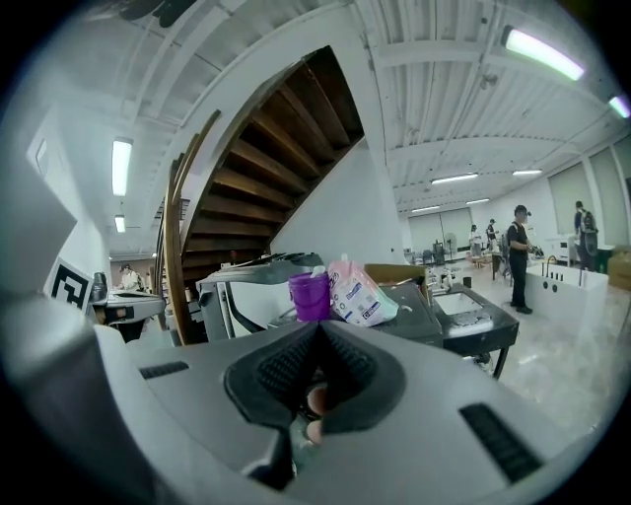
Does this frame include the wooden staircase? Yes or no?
yes
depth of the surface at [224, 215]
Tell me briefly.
Maybe 1.42 m.
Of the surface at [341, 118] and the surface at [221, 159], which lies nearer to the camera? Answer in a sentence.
The closer one is the surface at [221, 159].
